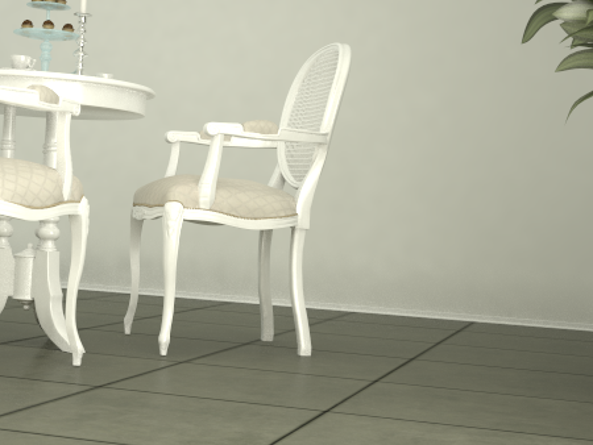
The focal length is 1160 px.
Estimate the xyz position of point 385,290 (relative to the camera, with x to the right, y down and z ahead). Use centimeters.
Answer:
(43, 33, 572)

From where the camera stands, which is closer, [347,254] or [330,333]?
[330,333]

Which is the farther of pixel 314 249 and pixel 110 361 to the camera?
pixel 314 249

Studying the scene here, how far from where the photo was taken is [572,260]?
216 inches

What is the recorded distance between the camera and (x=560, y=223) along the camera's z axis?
5508mm

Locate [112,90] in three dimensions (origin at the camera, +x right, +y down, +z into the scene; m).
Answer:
(-0.55, -0.40, 3.46)

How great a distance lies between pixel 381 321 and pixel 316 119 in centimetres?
156

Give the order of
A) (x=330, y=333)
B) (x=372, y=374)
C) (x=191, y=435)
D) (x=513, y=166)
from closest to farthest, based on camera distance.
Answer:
(x=191, y=435) → (x=372, y=374) → (x=330, y=333) → (x=513, y=166)

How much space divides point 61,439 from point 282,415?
1.96 ft

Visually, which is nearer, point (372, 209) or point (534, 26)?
point (534, 26)

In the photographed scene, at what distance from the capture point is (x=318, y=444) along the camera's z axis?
7.69ft

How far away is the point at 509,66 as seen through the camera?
557 cm

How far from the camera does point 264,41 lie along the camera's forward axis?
590 cm

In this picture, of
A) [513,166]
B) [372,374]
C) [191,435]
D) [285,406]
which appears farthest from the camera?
[513,166]

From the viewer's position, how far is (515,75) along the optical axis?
5.57 metres

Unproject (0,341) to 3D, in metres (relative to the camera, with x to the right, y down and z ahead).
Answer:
(-0.94, 0.38, 3.69)

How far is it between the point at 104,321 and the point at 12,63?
4.56 ft

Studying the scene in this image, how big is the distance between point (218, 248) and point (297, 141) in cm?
230

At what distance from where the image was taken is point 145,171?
6064 mm

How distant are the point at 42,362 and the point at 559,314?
2965 mm

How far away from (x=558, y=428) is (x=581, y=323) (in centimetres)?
286

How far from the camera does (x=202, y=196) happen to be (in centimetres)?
361

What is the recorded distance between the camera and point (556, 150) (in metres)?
5.52
